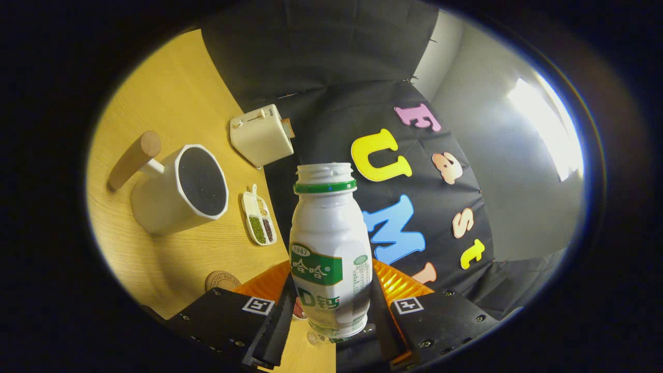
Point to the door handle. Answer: Not in this picture.
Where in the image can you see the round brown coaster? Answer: (222, 282)
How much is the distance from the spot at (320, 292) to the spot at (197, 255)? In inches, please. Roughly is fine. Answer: About 8 in.
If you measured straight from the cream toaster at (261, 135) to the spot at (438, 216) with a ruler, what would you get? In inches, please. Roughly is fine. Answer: About 36 in.
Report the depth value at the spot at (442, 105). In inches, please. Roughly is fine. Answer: About 54 in.
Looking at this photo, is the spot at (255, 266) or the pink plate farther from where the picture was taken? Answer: Not found.
